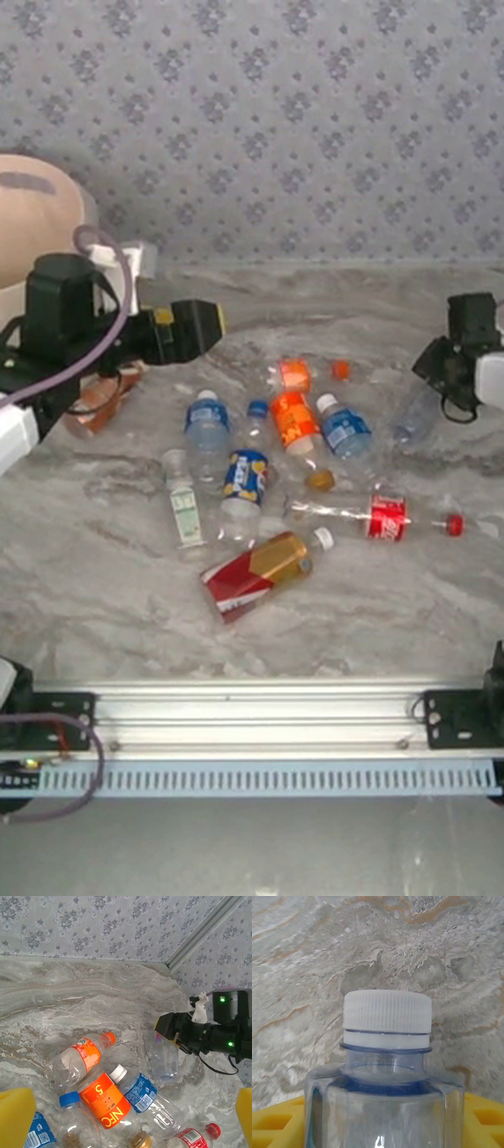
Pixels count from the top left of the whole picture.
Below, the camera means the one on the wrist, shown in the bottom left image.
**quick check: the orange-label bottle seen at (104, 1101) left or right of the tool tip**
Left.

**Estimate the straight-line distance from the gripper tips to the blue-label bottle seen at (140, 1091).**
28.8 cm.

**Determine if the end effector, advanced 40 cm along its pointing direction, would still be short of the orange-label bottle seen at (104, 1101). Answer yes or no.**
No.

